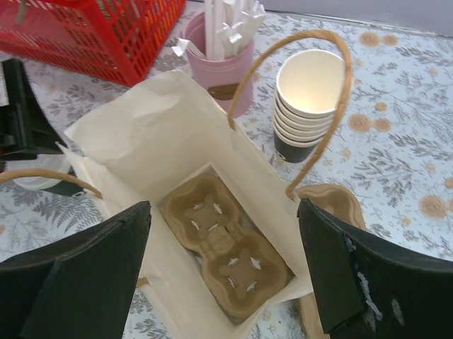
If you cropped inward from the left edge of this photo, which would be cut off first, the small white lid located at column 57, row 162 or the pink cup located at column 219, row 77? The small white lid
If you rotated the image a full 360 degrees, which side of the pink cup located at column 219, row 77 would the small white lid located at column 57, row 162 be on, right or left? Left
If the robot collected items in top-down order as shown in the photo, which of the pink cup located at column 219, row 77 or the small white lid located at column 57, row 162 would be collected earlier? The pink cup
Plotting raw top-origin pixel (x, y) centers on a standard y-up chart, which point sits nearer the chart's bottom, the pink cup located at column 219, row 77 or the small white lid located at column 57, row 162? The pink cup
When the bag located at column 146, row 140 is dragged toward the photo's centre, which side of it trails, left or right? Left
